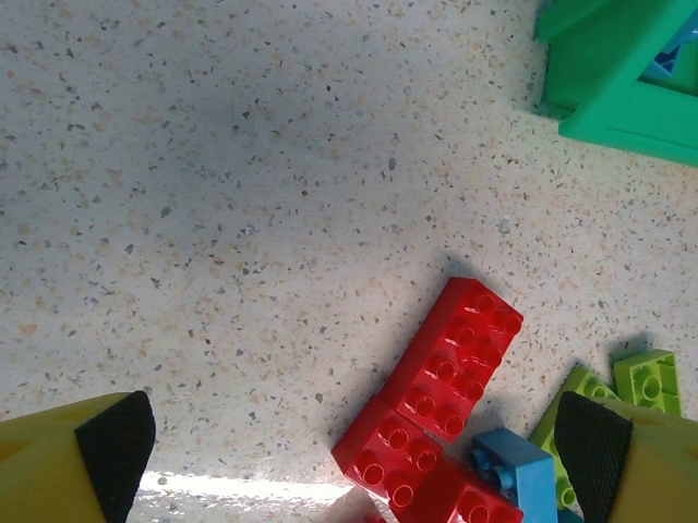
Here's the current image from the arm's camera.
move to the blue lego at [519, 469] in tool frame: right: 6.7 cm, down: 8.1 cm, forward: 4.8 cm
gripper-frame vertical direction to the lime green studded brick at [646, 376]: down
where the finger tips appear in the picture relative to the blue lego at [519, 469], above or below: above
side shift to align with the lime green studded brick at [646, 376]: right: 15.1 cm
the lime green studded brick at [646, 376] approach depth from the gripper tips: 10.3 cm
